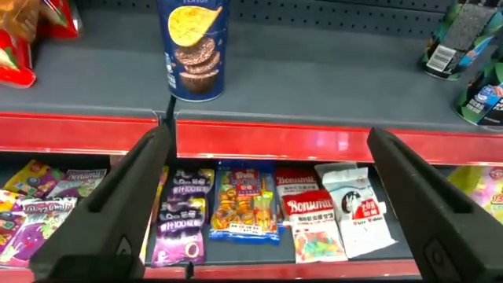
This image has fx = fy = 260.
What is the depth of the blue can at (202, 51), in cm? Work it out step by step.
Real size ~ 5.9 cm
Opposite edges: (164, 51), (225, 51)
Size in the image = 225 - 164 = 61 px
Distance from the camera = focal length * real size / size in the image = 260 * 5.9 / 61 = 25.1 cm
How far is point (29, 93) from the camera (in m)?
0.259
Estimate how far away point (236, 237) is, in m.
0.581
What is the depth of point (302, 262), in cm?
58.3
